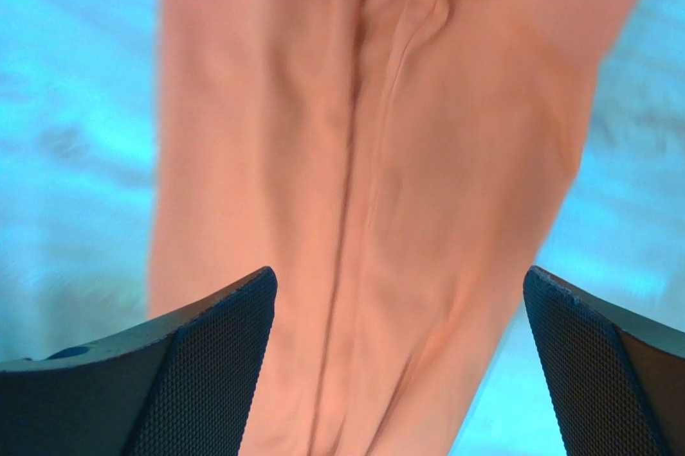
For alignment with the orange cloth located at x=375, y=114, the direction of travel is left.
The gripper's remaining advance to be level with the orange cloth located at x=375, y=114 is 4 inches.
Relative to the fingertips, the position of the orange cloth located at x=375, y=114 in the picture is higher.
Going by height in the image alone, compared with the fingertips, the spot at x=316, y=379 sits lower.
